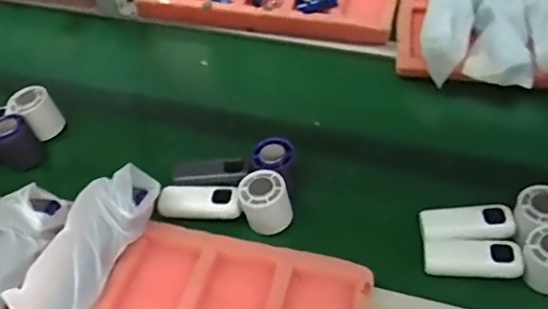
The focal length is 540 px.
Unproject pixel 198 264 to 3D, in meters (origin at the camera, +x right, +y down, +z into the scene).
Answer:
(-0.080, 0.117, 0.563)

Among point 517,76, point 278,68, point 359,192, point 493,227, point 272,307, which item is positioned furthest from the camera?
point 278,68

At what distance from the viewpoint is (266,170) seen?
2.035 feet

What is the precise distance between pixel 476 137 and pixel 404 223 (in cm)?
23.9

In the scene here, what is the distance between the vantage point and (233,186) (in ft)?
2.033

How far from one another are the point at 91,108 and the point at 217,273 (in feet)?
1.262

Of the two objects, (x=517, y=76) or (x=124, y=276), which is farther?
(x=517, y=76)

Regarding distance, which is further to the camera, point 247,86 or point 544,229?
point 247,86

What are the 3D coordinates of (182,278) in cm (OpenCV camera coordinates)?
(-9.6, 13.0, 55.4)

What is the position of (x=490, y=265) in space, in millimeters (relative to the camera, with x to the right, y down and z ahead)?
(224, 115, 555)

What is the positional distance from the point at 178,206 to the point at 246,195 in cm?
9.0

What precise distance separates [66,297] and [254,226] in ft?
0.721

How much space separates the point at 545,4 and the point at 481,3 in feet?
0.340

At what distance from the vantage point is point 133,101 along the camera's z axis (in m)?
0.793

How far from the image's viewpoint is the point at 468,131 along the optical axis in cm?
78.2

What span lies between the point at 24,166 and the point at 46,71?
18.8 cm

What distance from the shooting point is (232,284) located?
1.799 feet

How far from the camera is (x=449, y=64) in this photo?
0.747m

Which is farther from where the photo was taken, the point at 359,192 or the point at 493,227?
the point at 359,192

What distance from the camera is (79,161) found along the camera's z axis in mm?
838

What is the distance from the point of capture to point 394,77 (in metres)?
0.810

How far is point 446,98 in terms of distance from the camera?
76.7 cm

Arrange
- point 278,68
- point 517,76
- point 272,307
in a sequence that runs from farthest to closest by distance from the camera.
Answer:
point 278,68
point 517,76
point 272,307
